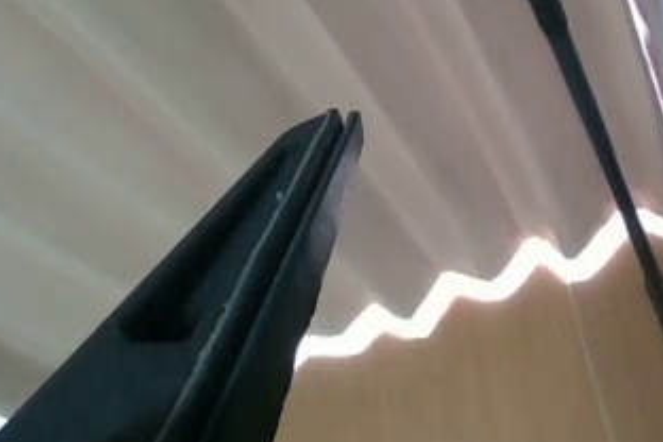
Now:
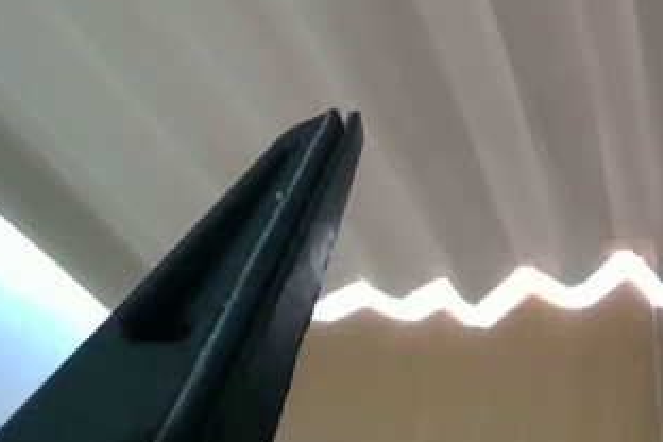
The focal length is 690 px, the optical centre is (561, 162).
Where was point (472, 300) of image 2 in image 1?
[406, 315]
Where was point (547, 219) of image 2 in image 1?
[455, 231]
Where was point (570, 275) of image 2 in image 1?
[487, 270]
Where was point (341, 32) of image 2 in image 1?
[223, 115]
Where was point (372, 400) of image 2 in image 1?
[336, 432]
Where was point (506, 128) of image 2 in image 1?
[398, 163]
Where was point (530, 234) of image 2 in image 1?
[441, 244]
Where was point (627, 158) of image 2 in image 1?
[513, 163]
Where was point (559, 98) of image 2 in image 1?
[439, 127]
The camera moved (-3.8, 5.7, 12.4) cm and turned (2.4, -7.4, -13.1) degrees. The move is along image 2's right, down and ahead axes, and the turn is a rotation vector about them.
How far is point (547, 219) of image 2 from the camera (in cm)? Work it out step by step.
Match in image 1: (455, 231)
Lens distortion: small
With the camera's turn undone = (455, 231) rotated by (-2.4, 7.4, 13.1) degrees = (528, 243)
Disparity in y = 243 - 219 = 24 px
Pixels from centre = 243 - 162 = 81 px
Depth = (focal length × move down - pixels from centre × move ahead) / disparity = (690 × 5.7 - 81 × 12.4) / 24 = (3933 - 1004.4) / 24 = 2928.6 / 24 = 122.0 cm
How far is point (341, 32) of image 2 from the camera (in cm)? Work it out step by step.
Match in image 1: (223, 115)
Lens distortion: small
With the camera's turn undone = (223, 115) rotated by (-2.4, 7.4, 13.1) degrees = (343, 84)
Disparity in y = 84 - 32 = 52 px
Pixels from centre = 84 - 162 = -78 px
Depth = (focal length × move down - pixels from centre × move ahead) / disparity = (690 × 5.7 - (-78) × 12.4) / 52 = (3933 - (-967.2)) / 52 = 4900.2 / 52 = 94.2 cm
